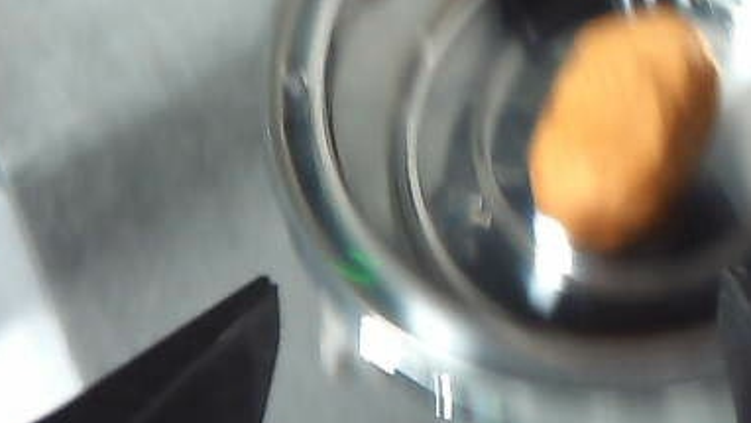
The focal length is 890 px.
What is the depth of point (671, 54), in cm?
31.6
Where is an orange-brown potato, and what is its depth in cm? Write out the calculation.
Pixel: (626, 120)
Opposite edges: (570, 233), (680, 13)
Size in pixels = √((680 − 570)² + (233 − 13)²) = 246 px
Physical size ≈ 9.1 cm
Depth = focal length × physical size ÷ size in pixels = 890 × 9.1 ÷ 246 = 32.9 cm
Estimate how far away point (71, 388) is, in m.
0.43
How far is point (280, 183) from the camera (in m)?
0.30
